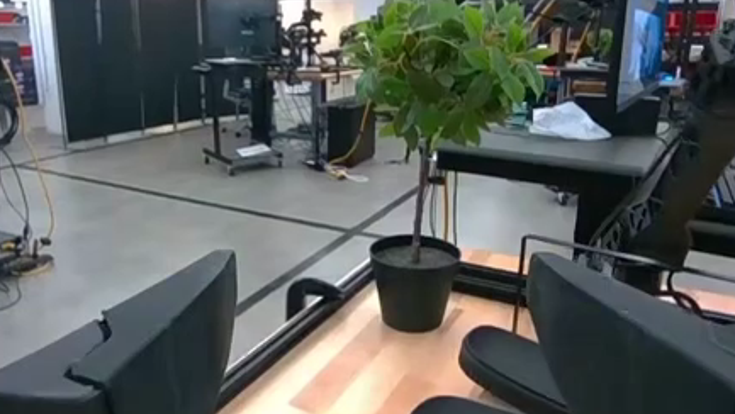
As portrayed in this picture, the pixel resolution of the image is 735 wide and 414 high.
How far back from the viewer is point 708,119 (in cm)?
50.2

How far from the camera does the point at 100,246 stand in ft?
11.808

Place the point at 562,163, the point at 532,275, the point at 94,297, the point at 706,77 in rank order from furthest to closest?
the point at 94,297
the point at 562,163
the point at 706,77
the point at 532,275

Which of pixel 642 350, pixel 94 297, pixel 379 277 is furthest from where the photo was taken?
pixel 94 297

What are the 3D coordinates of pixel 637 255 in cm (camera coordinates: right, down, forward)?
(32.5, 5.8, 68.7)

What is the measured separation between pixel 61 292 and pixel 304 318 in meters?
2.825

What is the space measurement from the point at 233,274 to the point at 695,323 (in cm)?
7.3

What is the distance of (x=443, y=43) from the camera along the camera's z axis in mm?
595

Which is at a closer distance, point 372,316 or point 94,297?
point 372,316

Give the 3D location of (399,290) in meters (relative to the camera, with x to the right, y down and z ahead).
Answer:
(0.040, 0.108, 0.722)

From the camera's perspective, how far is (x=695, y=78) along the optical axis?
1.619 ft

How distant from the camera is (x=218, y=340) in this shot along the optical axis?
9.2 centimetres

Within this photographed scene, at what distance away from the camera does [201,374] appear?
3.34 inches

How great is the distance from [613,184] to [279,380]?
2.555ft

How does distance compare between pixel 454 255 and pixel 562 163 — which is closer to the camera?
pixel 454 255

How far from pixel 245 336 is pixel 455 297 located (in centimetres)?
196.0

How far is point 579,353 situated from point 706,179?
1.866 feet

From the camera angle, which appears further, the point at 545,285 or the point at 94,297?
the point at 94,297

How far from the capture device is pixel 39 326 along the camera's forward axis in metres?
2.665

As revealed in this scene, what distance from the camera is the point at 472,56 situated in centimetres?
56.4

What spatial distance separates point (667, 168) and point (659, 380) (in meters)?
0.598

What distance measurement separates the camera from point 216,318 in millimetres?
91

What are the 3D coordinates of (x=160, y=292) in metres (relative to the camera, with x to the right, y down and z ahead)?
(-0.032, 0.013, 0.083)
